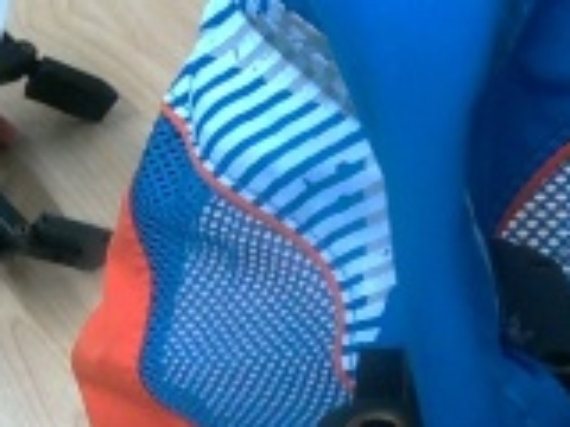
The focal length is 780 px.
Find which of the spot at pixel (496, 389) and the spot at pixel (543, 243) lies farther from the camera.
spot at pixel (543, 243)
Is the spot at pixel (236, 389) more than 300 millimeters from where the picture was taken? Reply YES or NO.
NO
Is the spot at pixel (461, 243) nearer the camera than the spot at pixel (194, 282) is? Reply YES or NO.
YES
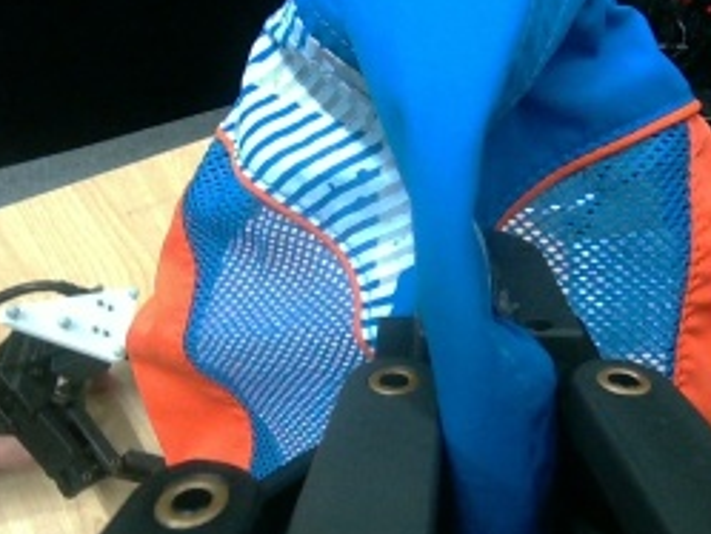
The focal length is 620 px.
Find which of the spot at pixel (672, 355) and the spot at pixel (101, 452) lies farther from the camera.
spot at pixel (101, 452)
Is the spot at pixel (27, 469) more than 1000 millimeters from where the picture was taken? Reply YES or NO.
NO
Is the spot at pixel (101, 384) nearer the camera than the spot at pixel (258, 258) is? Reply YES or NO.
NO
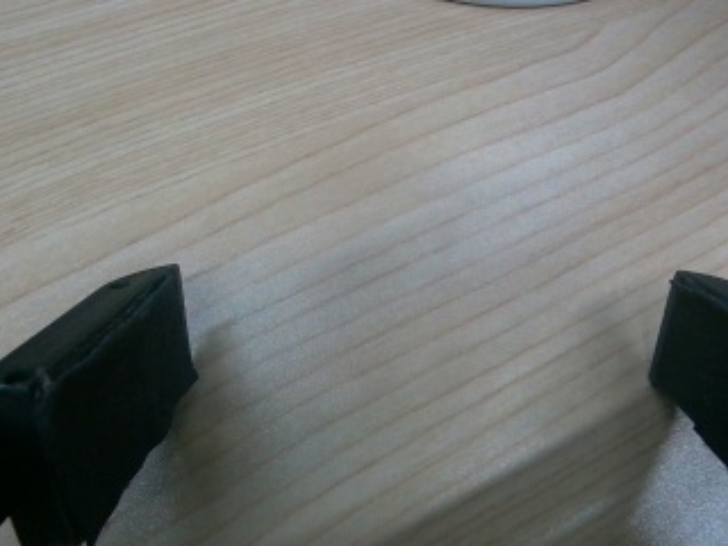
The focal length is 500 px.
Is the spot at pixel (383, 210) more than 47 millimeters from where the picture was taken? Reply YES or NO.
YES
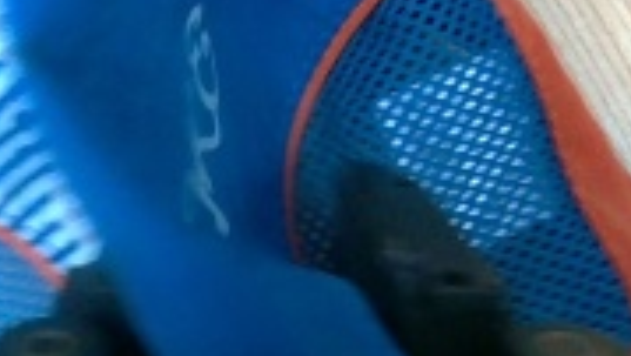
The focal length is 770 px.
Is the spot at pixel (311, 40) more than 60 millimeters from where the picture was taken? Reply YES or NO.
YES
